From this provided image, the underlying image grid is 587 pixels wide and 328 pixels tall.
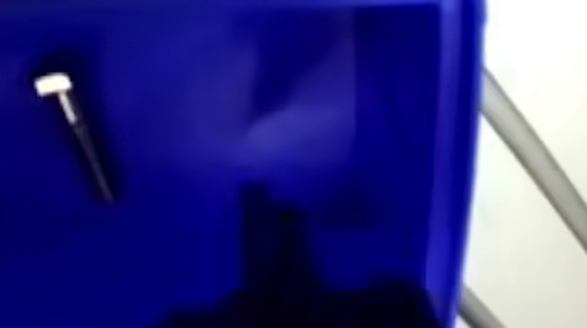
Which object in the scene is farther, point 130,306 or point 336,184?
point 336,184

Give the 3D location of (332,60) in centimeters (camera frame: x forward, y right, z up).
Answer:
(19.9, 1.1, 2.9)

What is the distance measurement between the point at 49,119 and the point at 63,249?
0.132 feet

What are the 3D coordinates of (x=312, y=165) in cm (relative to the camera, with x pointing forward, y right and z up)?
(21.5, 0.6, -0.1)

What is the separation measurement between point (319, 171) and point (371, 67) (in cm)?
4.0

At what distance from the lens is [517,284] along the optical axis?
0.239m

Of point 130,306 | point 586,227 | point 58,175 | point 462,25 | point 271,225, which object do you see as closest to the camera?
point 462,25

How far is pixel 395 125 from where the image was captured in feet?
0.558

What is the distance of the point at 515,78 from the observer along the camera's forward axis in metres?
0.204

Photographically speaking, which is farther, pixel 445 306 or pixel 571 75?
pixel 571 75

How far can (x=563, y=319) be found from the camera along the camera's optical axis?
24.8 centimetres

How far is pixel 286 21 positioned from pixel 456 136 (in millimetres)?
76

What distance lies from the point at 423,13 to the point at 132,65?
95mm

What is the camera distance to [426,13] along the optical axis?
0.437 feet

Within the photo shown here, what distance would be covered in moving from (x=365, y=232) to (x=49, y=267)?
0.313ft

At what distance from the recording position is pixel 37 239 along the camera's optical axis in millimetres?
212

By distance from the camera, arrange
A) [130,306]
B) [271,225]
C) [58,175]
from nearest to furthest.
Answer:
1. [271,225]
2. [130,306]
3. [58,175]

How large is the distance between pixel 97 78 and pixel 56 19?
0.277 ft

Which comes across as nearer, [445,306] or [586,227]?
[445,306]

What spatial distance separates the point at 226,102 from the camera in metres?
0.205

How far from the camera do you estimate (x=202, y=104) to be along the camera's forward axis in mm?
204

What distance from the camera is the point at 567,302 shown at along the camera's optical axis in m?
0.244

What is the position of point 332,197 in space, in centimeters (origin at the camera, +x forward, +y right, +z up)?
(21.9, 1.2, -1.0)
